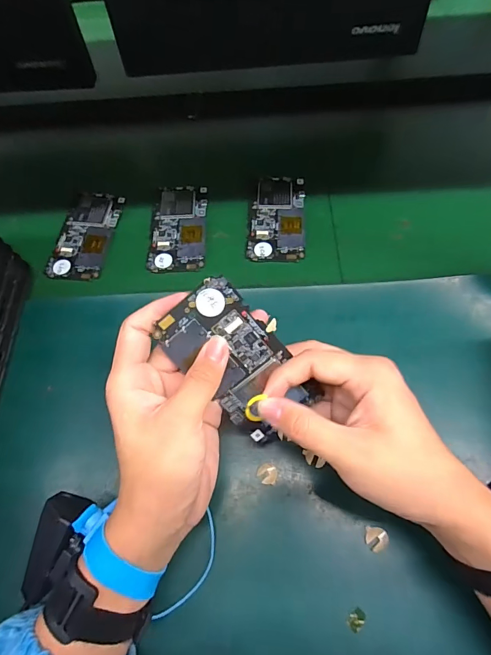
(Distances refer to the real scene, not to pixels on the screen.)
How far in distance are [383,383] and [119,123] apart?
57.5cm

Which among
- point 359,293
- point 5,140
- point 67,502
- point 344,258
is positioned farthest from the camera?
point 5,140

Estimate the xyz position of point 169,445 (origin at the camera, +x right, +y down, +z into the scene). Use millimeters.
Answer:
(-45, 70, 229)

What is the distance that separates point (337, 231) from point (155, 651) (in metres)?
0.428

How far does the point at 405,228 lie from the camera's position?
457 mm

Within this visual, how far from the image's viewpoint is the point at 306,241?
17.48 inches

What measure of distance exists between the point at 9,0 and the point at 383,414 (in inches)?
22.22

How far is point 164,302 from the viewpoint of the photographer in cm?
27.1

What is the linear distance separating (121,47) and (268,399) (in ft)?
1.538

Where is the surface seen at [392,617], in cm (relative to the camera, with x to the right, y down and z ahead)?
(11.0, 21.8, 29.2)

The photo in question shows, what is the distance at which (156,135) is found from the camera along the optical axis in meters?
0.618

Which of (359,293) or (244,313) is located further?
(359,293)

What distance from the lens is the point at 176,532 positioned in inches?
9.71

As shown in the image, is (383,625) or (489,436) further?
(489,436)

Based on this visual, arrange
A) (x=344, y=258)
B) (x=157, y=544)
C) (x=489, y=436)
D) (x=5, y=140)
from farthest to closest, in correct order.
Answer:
1. (x=5, y=140)
2. (x=344, y=258)
3. (x=489, y=436)
4. (x=157, y=544)

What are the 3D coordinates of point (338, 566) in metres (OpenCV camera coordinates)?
(0.074, 0.191, 0.311)

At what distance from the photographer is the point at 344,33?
0.475 metres

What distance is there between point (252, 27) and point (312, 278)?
12.56 inches

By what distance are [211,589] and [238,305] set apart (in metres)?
0.228

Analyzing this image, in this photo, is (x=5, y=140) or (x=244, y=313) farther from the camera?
(x=5, y=140)

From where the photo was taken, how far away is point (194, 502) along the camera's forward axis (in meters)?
0.249

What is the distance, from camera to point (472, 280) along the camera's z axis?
0.396 m

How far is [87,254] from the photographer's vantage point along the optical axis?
45.6 cm
